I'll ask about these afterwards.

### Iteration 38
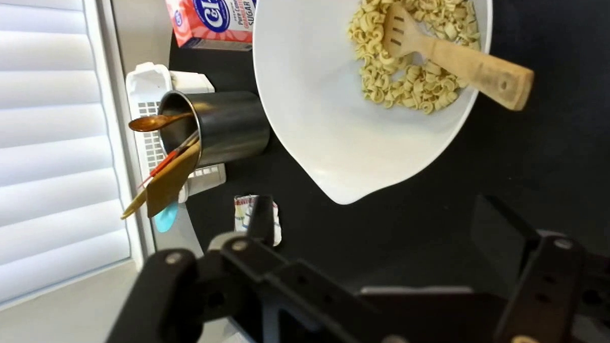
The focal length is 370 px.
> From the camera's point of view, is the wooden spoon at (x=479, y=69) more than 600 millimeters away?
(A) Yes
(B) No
B
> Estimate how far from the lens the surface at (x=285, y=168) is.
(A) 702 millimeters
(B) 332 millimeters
A
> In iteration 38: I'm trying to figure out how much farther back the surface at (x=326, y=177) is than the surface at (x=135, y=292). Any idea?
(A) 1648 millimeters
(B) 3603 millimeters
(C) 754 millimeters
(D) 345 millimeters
D

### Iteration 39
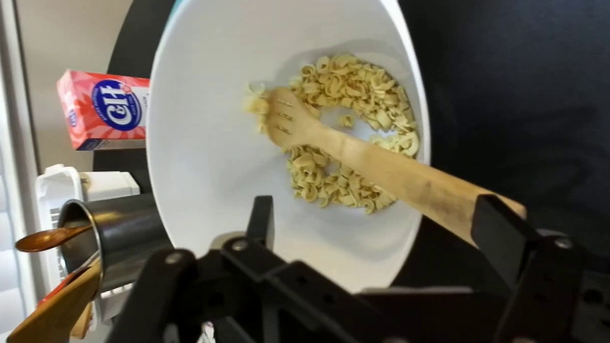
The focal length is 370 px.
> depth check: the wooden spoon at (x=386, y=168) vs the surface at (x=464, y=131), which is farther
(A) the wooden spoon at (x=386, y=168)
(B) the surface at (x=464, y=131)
B
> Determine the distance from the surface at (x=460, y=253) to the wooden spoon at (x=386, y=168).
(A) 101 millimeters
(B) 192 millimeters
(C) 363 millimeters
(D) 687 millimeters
B
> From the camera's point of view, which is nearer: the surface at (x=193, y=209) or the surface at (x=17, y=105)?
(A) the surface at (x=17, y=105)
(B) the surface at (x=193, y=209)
B
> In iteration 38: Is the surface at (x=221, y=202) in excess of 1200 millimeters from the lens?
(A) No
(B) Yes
A

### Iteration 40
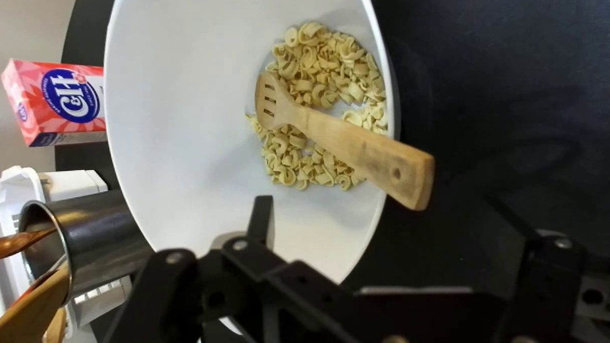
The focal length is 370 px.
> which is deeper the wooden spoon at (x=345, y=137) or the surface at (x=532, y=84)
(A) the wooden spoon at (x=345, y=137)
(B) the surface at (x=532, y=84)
B
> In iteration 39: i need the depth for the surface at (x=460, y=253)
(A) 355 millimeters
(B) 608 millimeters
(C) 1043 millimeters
A
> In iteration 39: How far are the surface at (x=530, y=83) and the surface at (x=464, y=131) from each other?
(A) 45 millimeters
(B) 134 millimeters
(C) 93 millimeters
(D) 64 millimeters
D

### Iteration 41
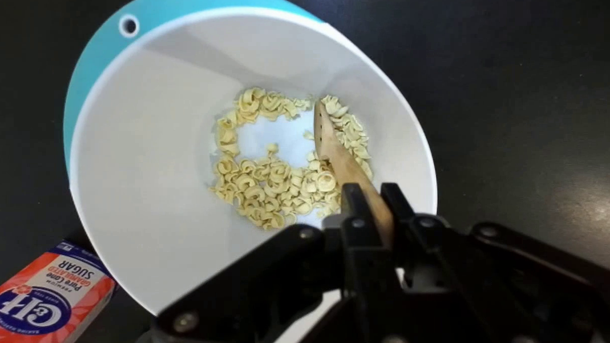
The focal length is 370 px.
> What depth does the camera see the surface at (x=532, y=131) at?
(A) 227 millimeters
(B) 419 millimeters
B
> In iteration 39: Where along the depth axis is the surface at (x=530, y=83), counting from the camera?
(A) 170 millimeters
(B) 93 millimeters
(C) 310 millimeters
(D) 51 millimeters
C

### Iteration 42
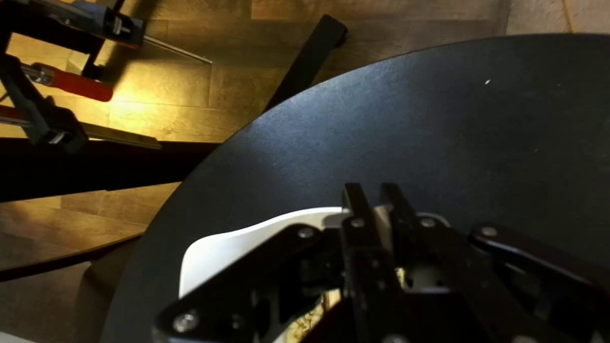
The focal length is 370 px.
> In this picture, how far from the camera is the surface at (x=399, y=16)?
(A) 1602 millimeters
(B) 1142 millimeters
B

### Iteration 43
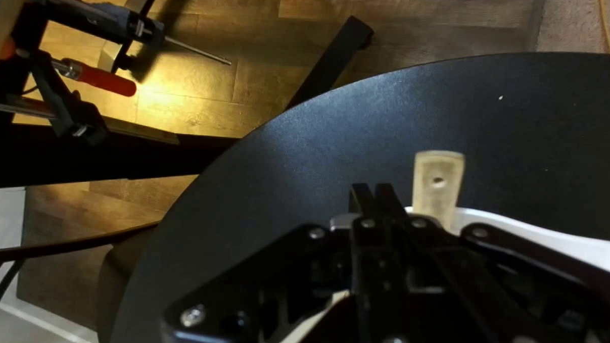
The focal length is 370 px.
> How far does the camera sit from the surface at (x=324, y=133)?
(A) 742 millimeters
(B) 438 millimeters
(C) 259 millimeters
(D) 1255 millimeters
B
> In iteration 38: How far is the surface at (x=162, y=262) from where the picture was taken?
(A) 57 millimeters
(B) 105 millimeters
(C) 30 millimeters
B
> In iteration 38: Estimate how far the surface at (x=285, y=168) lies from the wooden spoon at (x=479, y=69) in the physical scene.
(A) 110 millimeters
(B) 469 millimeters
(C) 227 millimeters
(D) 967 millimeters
B
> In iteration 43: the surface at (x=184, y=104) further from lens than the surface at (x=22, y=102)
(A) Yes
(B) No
A
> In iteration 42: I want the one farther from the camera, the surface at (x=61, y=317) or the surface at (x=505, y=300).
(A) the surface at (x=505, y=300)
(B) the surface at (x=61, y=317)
B
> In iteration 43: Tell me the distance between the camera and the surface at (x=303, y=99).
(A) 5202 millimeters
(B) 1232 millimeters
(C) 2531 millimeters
B
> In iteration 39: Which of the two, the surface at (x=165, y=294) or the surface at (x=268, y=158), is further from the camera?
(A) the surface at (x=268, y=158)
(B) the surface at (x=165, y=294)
A
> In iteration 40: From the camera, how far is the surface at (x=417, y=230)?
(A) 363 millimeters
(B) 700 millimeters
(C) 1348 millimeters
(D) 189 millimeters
A
